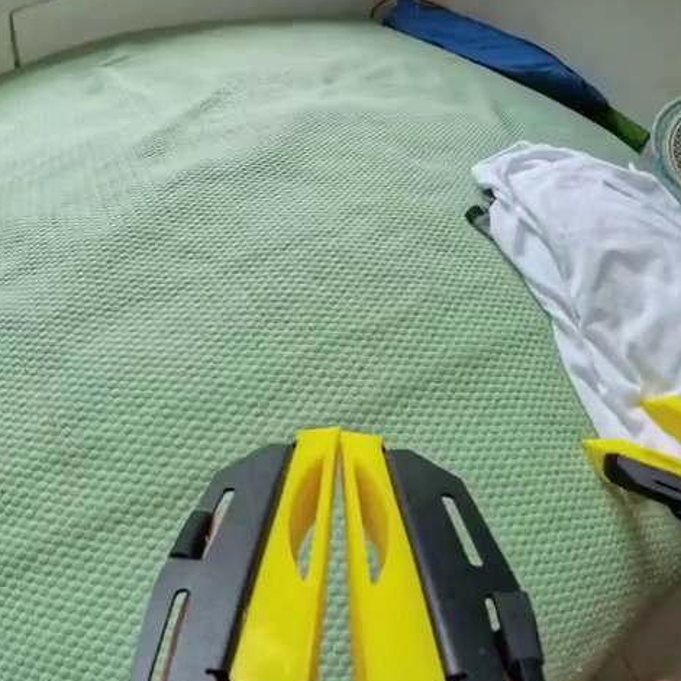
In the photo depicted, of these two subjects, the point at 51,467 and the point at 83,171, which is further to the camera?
the point at 83,171

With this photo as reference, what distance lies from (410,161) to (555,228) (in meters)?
0.223

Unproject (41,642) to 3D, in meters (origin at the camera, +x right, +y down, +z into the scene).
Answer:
(-0.182, 0.161, 0.151)

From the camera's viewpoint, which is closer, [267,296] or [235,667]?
[235,667]

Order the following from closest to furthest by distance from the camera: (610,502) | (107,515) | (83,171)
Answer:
(107,515), (610,502), (83,171)

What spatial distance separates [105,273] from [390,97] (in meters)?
0.601

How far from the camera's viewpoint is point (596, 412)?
284 millimetres

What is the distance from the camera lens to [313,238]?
377 millimetres

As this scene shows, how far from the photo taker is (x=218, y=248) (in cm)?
36.2

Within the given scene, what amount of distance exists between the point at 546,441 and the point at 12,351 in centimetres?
42.3

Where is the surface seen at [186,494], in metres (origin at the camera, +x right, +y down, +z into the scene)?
(-0.096, 0.090, 0.226)

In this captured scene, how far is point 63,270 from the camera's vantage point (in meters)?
0.327

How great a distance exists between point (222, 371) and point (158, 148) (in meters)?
0.373

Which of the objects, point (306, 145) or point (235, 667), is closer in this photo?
point (235, 667)

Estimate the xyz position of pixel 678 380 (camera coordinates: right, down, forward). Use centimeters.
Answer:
(29.4, 1.4, 28.3)

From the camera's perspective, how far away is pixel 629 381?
29.5cm

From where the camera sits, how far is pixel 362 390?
0.937 ft

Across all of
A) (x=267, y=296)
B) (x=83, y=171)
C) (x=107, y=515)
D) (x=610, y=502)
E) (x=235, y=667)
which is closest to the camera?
(x=235, y=667)

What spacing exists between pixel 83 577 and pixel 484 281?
0.385 m

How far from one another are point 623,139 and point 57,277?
4.425 ft

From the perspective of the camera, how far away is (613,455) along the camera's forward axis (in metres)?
0.225

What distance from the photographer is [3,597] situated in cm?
16.2

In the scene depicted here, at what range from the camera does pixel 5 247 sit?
13.59 inches
